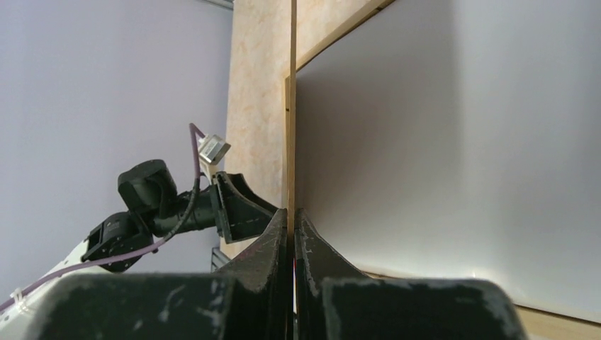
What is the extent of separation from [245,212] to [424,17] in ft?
1.04

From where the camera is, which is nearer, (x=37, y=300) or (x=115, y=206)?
(x=37, y=300)

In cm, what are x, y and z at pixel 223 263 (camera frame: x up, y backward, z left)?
(-24.8, -83.1, 21.0)

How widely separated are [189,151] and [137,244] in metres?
0.47

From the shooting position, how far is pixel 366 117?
1.258 feet

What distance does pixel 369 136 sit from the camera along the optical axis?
37.7 centimetres

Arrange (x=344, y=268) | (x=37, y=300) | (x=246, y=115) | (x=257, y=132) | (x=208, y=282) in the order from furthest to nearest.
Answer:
1. (x=246, y=115)
2. (x=257, y=132)
3. (x=37, y=300)
4. (x=344, y=268)
5. (x=208, y=282)

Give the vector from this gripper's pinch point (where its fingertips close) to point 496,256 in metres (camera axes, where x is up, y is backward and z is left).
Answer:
(-0.048, -0.097, -0.163)

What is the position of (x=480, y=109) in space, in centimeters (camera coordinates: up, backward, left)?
(5.4, -26.3, -15.6)

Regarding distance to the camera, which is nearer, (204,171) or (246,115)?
(204,171)

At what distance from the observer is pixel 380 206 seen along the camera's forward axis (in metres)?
0.36

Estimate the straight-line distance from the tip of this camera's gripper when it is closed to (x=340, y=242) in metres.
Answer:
0.28

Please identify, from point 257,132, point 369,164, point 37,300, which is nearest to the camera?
point 369,164

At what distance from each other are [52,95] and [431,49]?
81.6 centimetres

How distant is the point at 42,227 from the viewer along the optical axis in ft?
2.31

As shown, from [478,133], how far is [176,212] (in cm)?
39.8

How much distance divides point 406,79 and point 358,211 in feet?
0.55

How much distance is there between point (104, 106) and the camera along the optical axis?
75.8cm

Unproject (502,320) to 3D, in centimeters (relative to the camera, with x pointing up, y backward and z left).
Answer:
(-1.5, -3.0, -2.0)

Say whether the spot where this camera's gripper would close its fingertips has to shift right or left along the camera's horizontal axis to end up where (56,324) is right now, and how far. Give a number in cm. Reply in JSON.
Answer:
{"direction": "left", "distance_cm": 2.0}

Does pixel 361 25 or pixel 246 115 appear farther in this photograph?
pixel 246 115

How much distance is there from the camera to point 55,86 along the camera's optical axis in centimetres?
70.8

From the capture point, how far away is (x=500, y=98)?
0.25 m

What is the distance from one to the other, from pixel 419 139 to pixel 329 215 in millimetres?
176

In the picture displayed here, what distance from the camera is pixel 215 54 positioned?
0.89 m

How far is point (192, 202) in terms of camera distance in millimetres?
443

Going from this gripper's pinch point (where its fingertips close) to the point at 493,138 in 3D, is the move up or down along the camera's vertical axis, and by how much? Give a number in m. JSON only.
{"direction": "up", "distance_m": 0.048}
